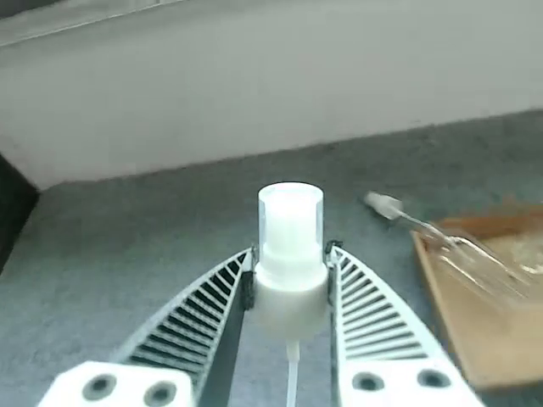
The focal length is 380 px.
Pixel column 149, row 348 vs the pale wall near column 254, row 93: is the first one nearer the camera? Yes.
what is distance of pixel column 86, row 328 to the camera 46.1 cm.
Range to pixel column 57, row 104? 48.8 cm.
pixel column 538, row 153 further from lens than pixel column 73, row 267 No.
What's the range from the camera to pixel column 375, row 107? 48.4 cm.
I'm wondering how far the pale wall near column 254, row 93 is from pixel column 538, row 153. 34.0 cm.
